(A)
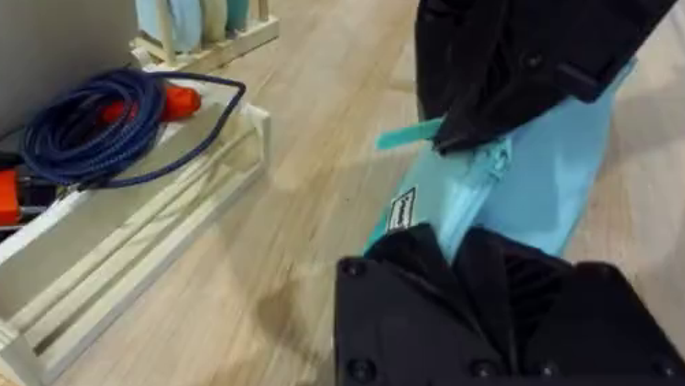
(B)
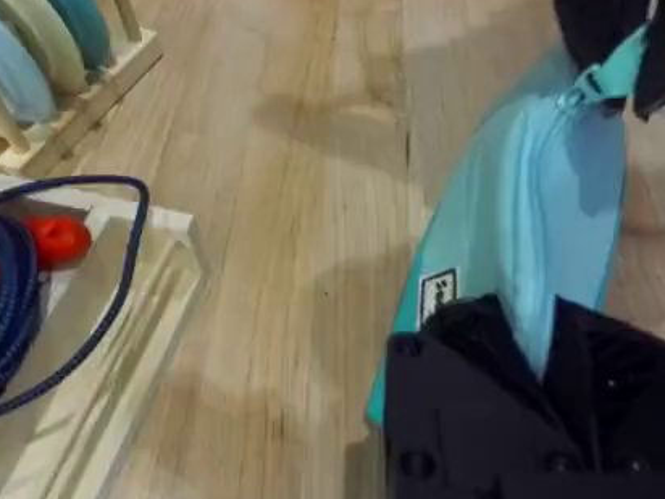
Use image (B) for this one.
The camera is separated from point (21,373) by 21.8 centimetres.
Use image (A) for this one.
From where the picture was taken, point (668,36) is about 53.3 centimetres away.
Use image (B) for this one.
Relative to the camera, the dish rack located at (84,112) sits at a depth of 34.2 centimetres.
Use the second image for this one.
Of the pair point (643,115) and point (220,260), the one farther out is point (220,260).
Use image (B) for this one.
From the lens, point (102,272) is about 25.1 centimetres away.
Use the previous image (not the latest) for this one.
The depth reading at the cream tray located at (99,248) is 25.5 centimetres.
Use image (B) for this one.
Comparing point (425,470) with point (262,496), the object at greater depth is point (262,496).
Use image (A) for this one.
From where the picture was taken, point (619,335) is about 14.0 centimetres away.
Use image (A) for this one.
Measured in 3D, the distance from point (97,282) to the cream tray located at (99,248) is 2.1 centimetres.
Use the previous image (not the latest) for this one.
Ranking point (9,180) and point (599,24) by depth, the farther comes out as point (9,180).
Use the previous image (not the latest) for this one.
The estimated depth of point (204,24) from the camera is 37.1 centimetres.
